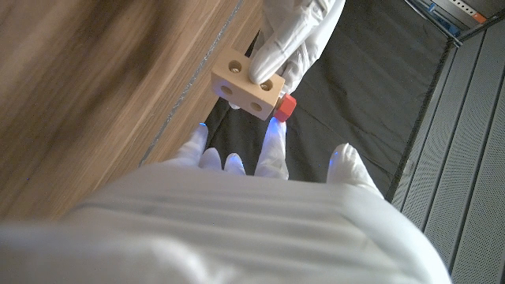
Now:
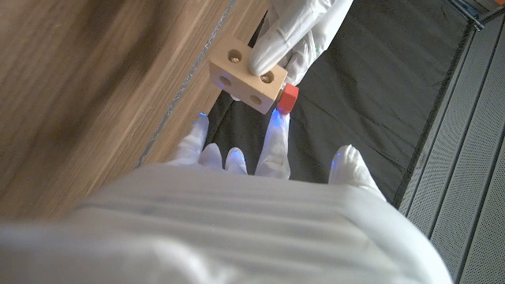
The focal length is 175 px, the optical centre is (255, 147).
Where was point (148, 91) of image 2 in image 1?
[151, 99]
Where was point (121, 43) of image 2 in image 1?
[130, 58]
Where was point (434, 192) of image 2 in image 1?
[423, 199]
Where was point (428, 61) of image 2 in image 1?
[412, 74]
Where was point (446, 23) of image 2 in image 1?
[427, 40]
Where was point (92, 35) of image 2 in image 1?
[107, 52]
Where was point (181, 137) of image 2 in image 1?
[180, 142]
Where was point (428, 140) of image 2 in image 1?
[414, 148]
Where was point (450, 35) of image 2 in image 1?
[432, 51]
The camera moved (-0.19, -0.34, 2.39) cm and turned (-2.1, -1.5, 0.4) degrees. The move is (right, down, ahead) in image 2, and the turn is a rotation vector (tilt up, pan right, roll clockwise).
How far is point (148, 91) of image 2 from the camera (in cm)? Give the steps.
Same point in image 1: (151, 99)
Lens distortion: small
Corrected for the turn = (151, 99) rotated by (2.1, 1.5, -0.4) degrees = (156, 94)
Disparity in x = 156 - 148 = 8 px, too small to triangulate
Estimated depth ≈ 27.8 cm
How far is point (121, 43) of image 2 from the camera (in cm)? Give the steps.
Same point in image 1: (130, 58)
Lens distortion: small, but non-square pixels can throw off triangulation
Estimated depth ≈ 19.7 cm
